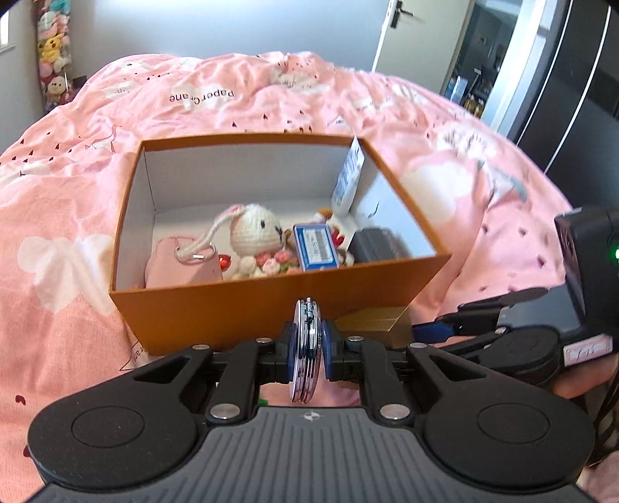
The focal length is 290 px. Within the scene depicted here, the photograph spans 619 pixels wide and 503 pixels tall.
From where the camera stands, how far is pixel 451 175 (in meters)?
0.39

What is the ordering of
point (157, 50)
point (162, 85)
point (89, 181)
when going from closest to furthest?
point (89, 181)
point (162, 85)
point (157, 50)

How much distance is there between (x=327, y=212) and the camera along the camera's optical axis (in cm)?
34.8

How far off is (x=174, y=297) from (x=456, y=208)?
35.7 centimetres

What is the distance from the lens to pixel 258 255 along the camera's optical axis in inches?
10.72

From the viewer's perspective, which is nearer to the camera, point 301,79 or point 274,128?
point 274,128

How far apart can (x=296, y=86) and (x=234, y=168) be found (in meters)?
0.64

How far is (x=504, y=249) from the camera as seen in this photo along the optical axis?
0.32m

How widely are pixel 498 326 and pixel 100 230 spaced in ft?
1.26

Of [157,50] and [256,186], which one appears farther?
[157,50]

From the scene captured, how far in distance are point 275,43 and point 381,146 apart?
1833mm

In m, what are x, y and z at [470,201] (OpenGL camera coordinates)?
(0.224, 0.081, -0.357)

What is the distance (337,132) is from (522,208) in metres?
0.40

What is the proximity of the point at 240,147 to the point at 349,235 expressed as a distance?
0.19 metres

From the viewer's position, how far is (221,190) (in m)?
0.38

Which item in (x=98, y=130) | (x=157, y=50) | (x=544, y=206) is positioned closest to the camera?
(x=544, y=206)

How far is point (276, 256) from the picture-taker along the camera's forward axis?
0.894ft

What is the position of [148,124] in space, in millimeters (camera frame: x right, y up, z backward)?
(-348, 288, -501)

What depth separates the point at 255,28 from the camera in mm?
1528

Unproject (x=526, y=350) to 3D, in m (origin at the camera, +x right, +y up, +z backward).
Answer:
(0.109, -0.046, -0.110)

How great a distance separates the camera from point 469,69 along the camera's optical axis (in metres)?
3.40

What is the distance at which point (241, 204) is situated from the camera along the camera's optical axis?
40.8cm

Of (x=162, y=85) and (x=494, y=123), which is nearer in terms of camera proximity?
(x=162, y=85)
